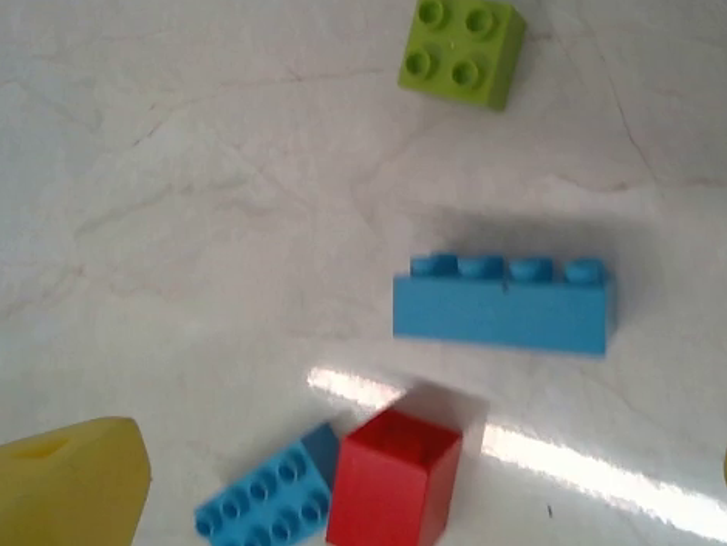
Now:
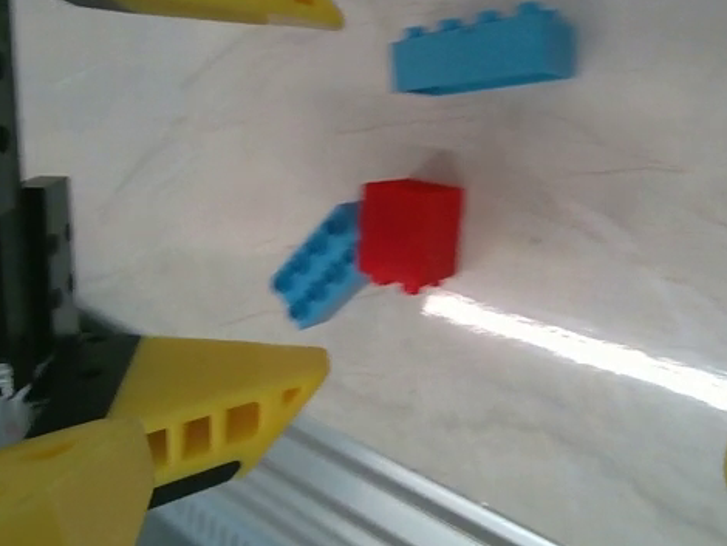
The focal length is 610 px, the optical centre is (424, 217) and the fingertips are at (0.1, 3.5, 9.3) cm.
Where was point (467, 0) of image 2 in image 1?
[483, 214]
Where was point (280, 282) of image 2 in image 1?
[207, 521]
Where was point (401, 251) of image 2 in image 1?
[382, 529]
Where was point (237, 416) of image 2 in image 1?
out of view
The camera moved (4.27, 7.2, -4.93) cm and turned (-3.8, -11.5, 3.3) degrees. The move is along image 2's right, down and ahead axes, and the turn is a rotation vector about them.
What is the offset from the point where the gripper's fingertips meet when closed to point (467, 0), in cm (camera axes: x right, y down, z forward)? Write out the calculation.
Same point in image 1: (483, 214)
Lens distortion: small
With the camera's turn undone = (483, 214) rotated by (3.8, 11.5, -3.3) degrees = (610, 165)
Shift in y = 165 - 0 = 165 px
Pixels from centre = 165 - 217 = -52 px
Depth = (focal length × move down - pixels from centre × move ahead) / shift = (610 × 7.2 - (-52) × (-4.93)) / 165 = (4392 - 256.36) / 165 = 4135.64 / 165 = 25.1 cm
Right of the camera = (x - centre x) × depth / focal length = (467 - 424) × 25.1 / 610 = 1.8 cm
Down from the camera = (y - centre y) × depth / focal length = (0 - 217) × 25.1 / 610 = -8.9 cm
From the fingertips = (right, down, depth) - fingertips = (1.8, -8.9, 25.1) - (0.1, 3.5, 9.3) = (1.7, -12.4, 15.8) cm
Would the fingertips close on that exact spot? no
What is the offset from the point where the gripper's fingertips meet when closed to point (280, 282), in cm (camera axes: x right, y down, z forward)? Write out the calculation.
Same point in image 1: (207, 521)
Lens distortion: small
With the camera's turn undone = (207, 521) rotated by (3.8, 11.5, -3.3) degrees = (357, 467)
Shift in y = 467 - 282 = 185 px
Pixels from centre = 467 - 217 = 250 px
Depth = (focal length × move down - pixels from centre × move ahead) / shift = (610 × 7.2 - 250 × (-4.93)) / 185 = (4392 - (-1232.5)) / 185 = 5624.5 / 185 = 30.4 cm
Right of the camera = (x - centre x) × depth / focal length = (280 - 424) × 30.4 / 610 = -7.2 cm
Down from the camera = (y - centre y) × depth / focal length = (282 - 217) × 30.4 / 610 = 3.2 cm
From the fingertips = (right, down, depth) - fingertips = (-7.2, 3.2, 30.4) - (0.1, 3.5, 9.3) = (-7.3, -0.3, 21.1) cm
Would the fingertips close on that exact spot? no
